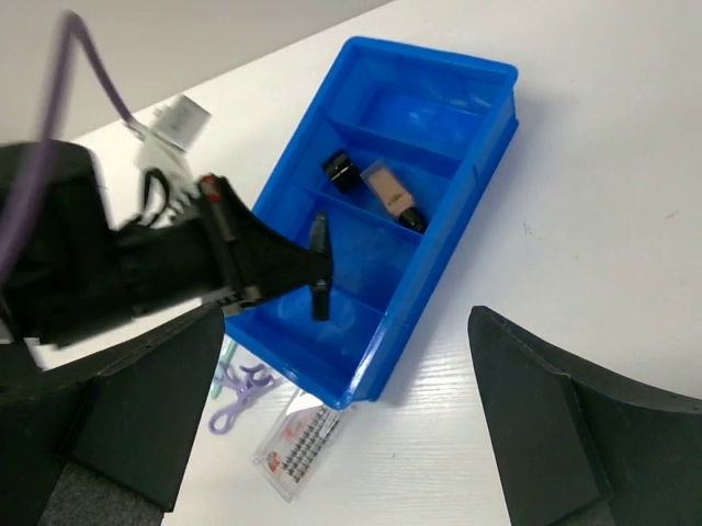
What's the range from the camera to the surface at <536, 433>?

3.6 inches

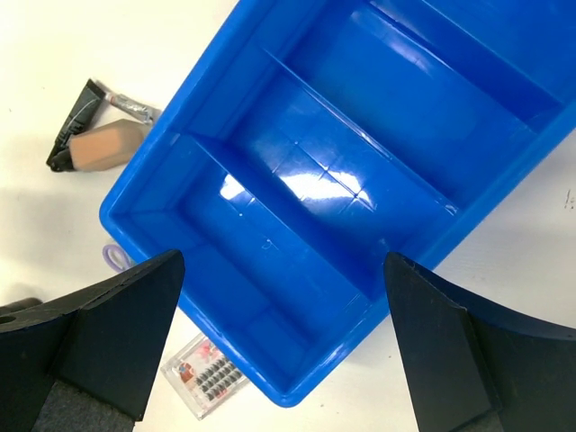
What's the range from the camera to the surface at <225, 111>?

11.0 inches

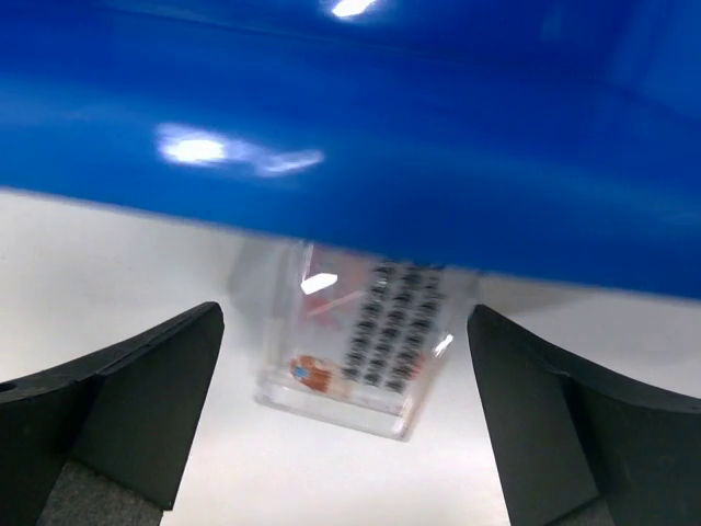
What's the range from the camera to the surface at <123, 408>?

3.5 inches

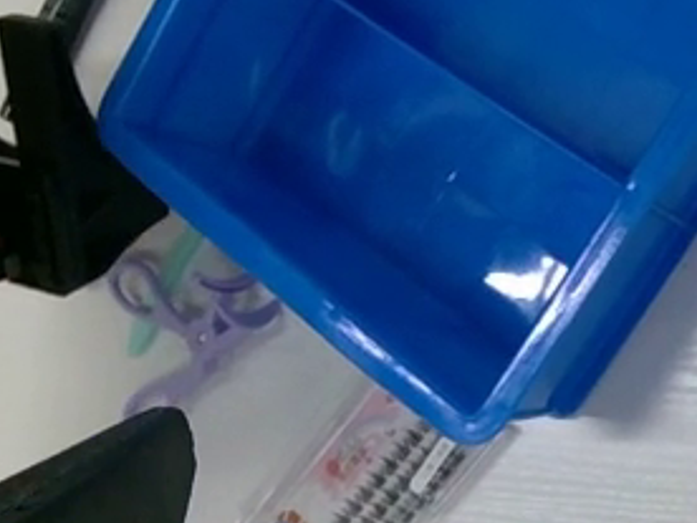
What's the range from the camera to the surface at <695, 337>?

13.4 inches

